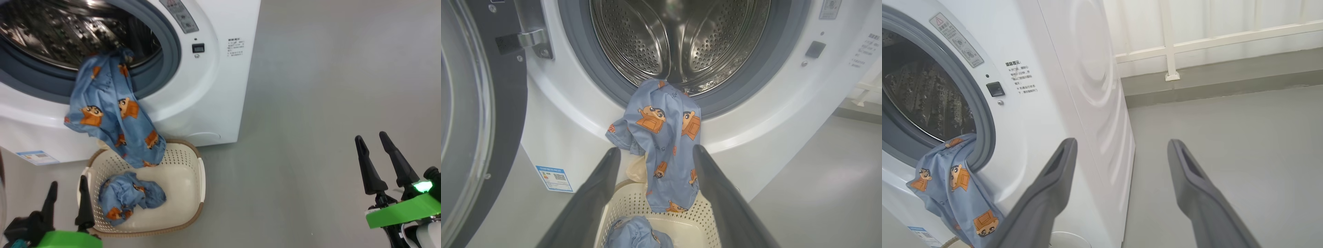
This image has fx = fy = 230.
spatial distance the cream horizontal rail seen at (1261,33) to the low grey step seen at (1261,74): 19.6 centimeters
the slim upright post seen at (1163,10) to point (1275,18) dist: 52.0 centimeters
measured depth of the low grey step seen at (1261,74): 100.3 centimeters
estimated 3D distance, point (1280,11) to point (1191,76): 47.1 centimeters
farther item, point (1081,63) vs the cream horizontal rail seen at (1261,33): the cream horizontal rail seen at (1261,33)
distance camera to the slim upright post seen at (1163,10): 104.2 centimeters
